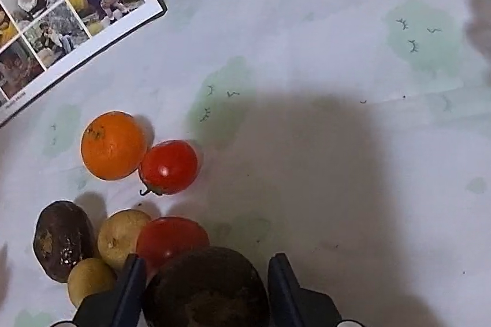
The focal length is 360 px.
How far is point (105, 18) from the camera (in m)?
0.332
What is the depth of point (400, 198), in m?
0.118
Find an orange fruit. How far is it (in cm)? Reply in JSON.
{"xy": [112, 147], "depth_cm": 18.5}
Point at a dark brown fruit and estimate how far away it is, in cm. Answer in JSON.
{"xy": [205, 303], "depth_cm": 10.2}
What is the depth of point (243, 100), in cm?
19.3
